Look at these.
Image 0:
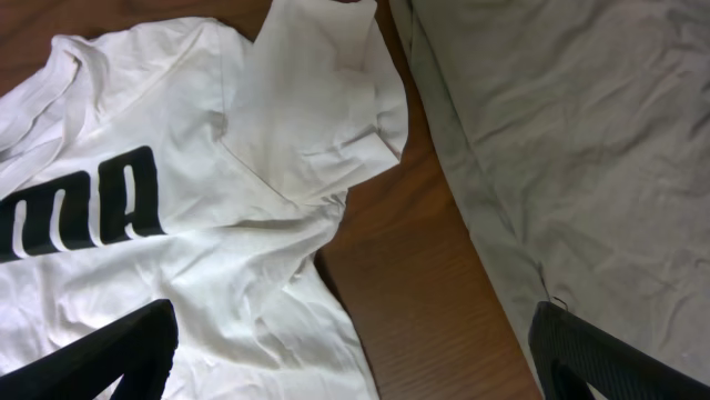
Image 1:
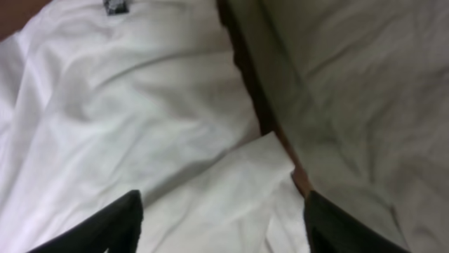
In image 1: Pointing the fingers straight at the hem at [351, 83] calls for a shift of 9 cm to the right and 3 cm up.
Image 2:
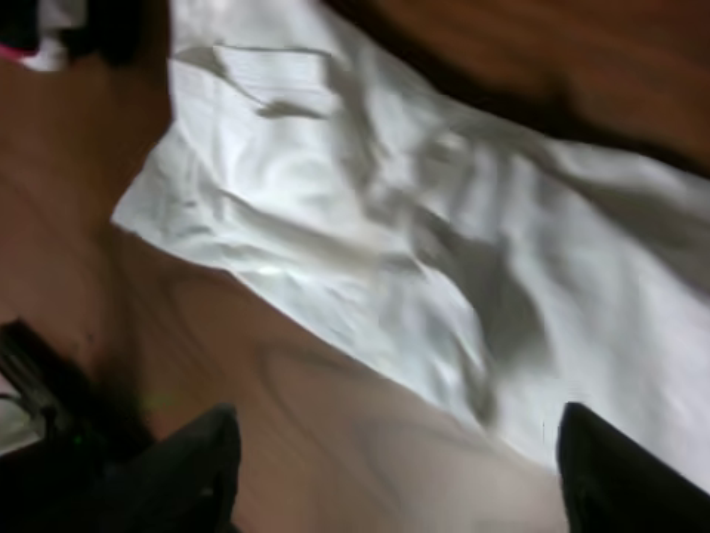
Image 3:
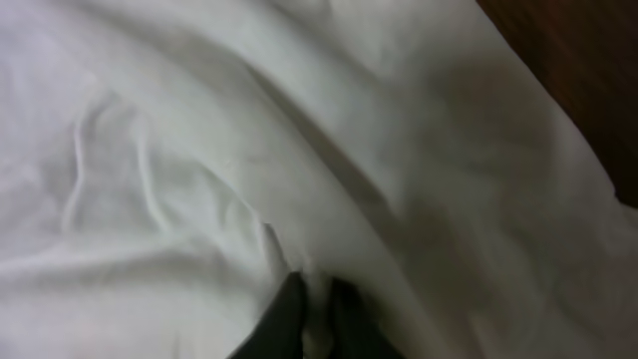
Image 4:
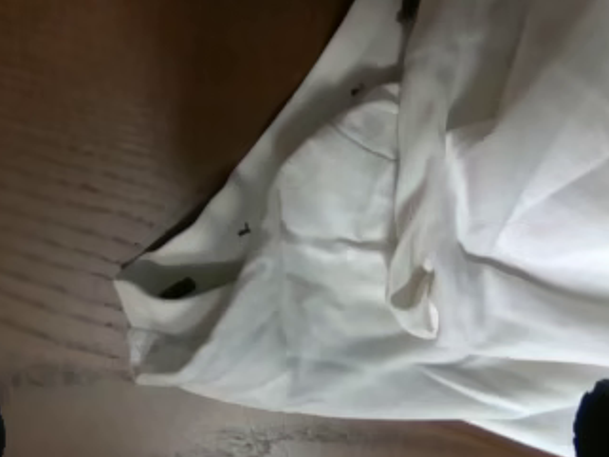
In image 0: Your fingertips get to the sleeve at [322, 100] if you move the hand 3 cm to the left, 2 cm up and 23 cm forward.
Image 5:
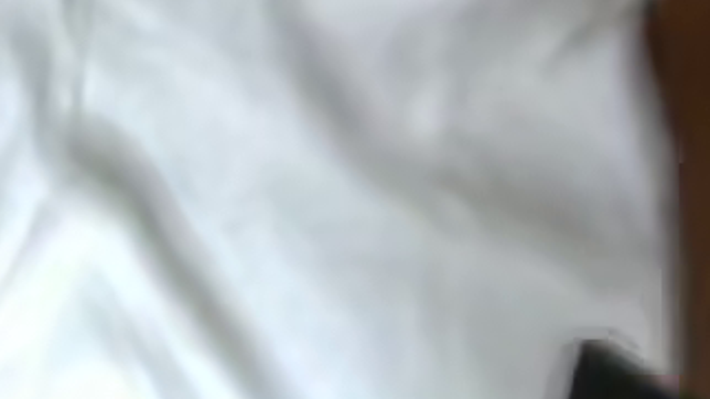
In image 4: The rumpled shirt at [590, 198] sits 14 cm from the gripper's fingertips.
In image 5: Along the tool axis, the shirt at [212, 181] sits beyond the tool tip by 18 cm.
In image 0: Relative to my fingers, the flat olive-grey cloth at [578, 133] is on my right.
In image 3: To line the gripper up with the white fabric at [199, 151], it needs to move 5 cm to the left.
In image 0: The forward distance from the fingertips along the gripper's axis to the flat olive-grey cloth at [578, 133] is 21 cm.
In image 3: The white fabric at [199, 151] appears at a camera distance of 13 cm.
